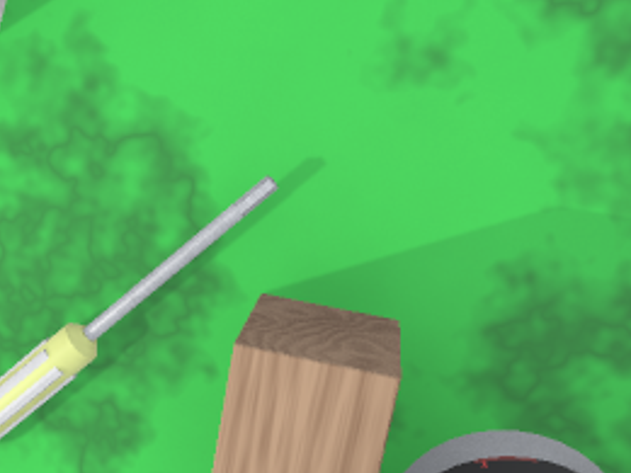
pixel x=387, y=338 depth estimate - 20.1 cm.
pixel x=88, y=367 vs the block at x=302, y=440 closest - The block at x=302, y=440.
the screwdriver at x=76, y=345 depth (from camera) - 21.3 cm.
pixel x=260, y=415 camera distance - 18.1 cm.
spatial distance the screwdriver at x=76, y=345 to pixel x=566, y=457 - 11.5 cm.
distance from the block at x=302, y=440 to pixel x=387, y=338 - 3.3 cm.
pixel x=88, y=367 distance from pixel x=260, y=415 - 6.5 cm.
